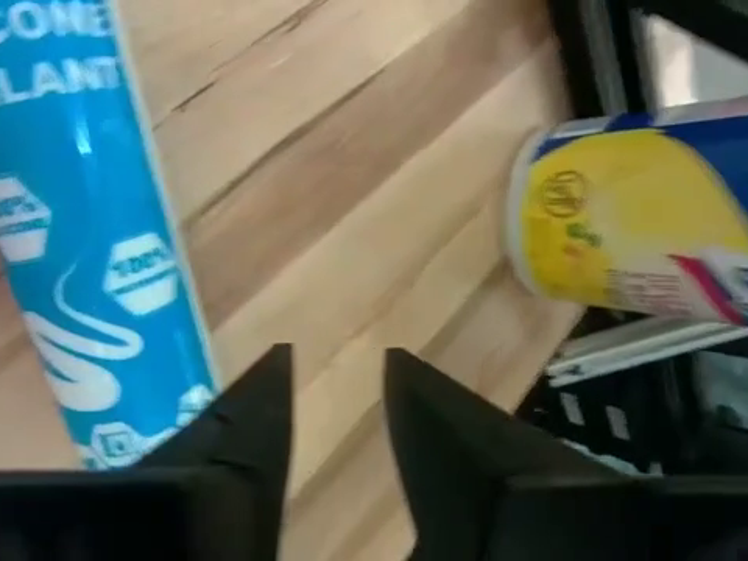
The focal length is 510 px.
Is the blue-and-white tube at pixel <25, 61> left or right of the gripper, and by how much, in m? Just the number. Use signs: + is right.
-0.074
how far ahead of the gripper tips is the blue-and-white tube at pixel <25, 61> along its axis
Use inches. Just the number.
1.1
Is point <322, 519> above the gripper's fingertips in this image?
no
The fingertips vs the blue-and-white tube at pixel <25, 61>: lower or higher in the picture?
lower
